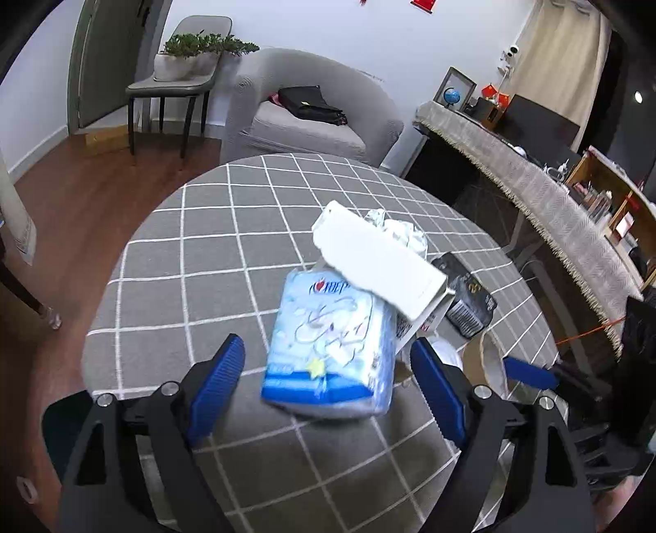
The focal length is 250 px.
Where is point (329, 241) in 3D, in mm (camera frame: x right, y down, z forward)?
(2, -15, 126)

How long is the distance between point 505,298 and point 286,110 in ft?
3.705

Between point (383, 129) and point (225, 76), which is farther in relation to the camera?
point (225, 76)

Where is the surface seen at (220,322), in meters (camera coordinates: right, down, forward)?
(-0.056, 0.027, 0.125)

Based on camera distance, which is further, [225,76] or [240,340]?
[225,76]

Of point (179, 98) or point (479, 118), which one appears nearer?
point (179, 98)

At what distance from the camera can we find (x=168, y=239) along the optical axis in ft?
0.473

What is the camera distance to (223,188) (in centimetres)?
19.7

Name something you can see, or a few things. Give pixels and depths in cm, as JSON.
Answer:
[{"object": "grey checked cloth", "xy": [197, 263], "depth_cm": 14.3}, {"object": "white carton", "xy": [377, 263], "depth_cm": 11.0}, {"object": "long draped sideboard", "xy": [533, 197], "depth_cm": 66.0}, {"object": "light blue tissue pack", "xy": [328, 349], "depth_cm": 10.0}, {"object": "grey armchair", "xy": [290, 128], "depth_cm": 84.7}]

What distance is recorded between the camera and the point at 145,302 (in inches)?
4.42

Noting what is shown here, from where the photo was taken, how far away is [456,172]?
1.390 meters

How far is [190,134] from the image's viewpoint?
4.207ft

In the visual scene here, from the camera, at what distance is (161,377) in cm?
9.3

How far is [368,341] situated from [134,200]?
1.130 m

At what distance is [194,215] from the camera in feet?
0.546

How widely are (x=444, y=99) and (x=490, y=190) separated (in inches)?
26.14

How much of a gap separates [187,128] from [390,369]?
1264mm

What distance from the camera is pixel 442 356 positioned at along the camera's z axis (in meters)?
0.139
